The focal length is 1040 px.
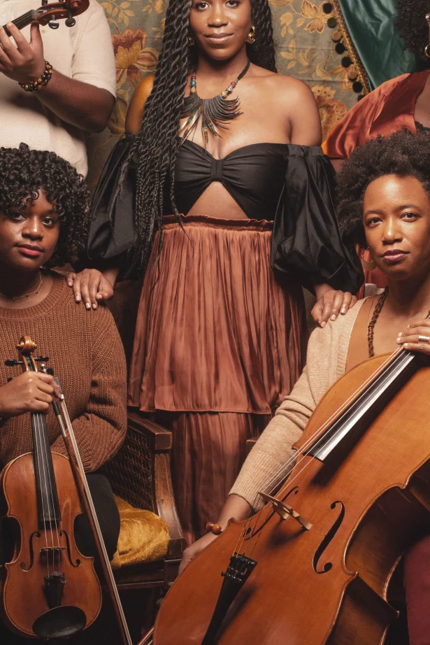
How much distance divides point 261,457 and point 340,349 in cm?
30

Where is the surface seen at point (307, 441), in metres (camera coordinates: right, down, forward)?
(0.17, 0.22, 1.96)

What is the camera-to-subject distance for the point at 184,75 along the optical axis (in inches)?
110

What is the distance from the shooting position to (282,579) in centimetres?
174

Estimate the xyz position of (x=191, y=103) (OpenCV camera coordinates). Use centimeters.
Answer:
(-6, -58, 278)

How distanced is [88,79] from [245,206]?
0.63m

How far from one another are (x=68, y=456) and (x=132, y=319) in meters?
1.13

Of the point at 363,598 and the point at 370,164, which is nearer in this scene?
the point at 363,598

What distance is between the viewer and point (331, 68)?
334 cm

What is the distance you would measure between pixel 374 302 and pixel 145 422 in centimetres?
65

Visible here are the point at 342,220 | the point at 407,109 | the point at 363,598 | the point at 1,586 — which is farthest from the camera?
the point at 407,109

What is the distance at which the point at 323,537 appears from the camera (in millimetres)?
1747

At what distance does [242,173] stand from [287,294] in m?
0.34

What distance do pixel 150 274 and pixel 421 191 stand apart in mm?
866

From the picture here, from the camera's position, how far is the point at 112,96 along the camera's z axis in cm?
299

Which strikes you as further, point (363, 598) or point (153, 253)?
point (153, 253)

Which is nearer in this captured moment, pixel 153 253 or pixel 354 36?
pixel 153 253

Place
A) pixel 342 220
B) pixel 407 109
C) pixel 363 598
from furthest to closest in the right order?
pixel 407 109 → pixel 342 220 → pixel 363 598

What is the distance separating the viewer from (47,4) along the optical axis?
8.59 feet

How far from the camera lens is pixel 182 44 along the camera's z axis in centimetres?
279

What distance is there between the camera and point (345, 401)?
196cm

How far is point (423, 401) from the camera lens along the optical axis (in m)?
1.85

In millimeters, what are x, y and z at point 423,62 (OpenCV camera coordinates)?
(643, -801, 3224)
